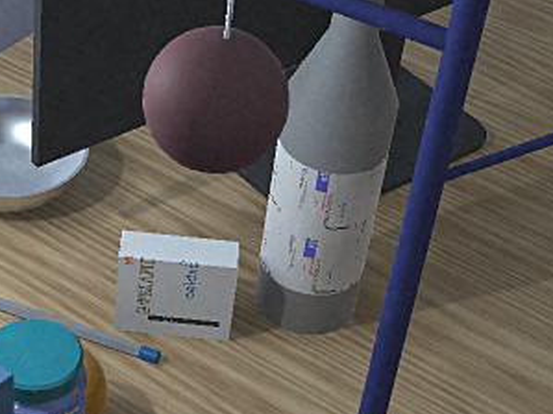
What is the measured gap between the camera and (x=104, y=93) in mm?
1088

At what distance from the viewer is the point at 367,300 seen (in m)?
1.161

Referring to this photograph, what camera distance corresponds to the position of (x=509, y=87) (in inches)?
55.22

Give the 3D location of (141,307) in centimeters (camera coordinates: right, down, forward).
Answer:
(-9.6, 7.1, 108.8)

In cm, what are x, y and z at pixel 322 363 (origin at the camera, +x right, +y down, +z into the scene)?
(3.3, 11.2, 110.4)

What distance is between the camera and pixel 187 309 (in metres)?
1.088

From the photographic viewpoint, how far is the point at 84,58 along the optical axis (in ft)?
3.457

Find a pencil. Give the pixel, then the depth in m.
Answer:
(78,328), 1.087 m

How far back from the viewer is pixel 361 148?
1019 mm

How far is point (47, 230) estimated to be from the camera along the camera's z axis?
3.864 ft

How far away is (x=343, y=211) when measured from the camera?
1.051 m

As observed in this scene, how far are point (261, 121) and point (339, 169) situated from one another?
1.487 feet
